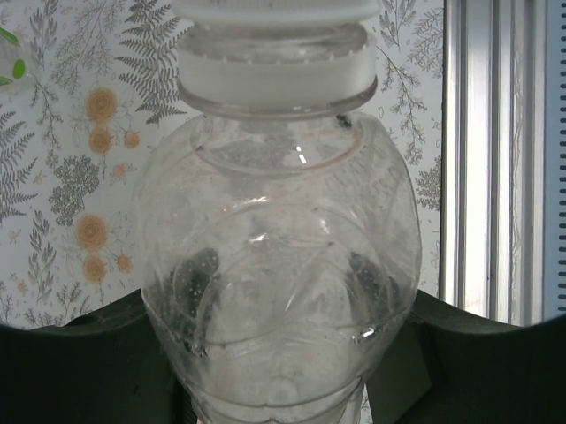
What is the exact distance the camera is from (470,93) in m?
0.338

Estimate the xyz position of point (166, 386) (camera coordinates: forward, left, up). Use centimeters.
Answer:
(8.9, 2.9, -4.5)

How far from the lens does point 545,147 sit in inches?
12.88

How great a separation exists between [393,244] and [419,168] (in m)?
0.080

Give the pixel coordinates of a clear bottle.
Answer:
(283, 246)

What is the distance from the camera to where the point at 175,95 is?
38.2 centimetres

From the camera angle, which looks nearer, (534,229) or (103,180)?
(534,229)

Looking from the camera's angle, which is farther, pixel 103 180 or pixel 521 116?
pixel 103 180

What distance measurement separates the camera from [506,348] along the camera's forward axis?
0.156 ft

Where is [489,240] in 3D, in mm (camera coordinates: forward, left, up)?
(334, -204, -27)

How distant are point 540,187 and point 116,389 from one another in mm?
389

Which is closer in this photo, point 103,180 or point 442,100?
point 442,100

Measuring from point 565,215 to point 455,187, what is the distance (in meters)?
0.102

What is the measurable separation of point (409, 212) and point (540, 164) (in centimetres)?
13.0

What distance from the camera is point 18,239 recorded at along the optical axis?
1.343 feet

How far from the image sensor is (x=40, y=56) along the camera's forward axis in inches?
16.09

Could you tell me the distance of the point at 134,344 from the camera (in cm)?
7.1

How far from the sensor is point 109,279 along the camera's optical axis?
391 millimetres
